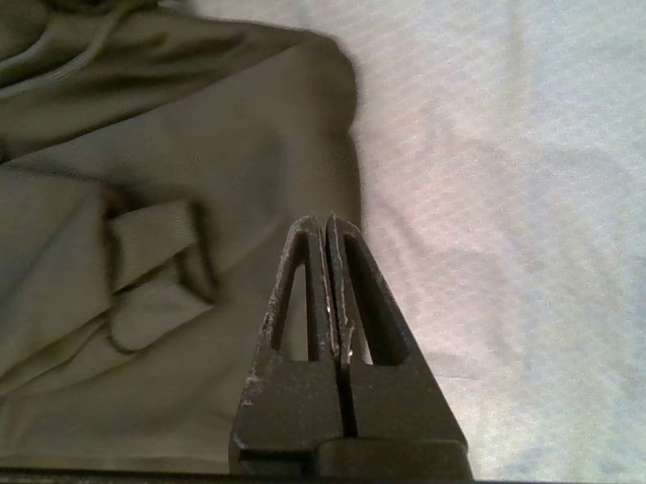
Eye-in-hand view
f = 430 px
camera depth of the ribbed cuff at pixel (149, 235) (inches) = 9.1
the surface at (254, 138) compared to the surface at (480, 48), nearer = surface at (254, 138)
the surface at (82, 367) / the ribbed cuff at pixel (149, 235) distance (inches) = 3.6
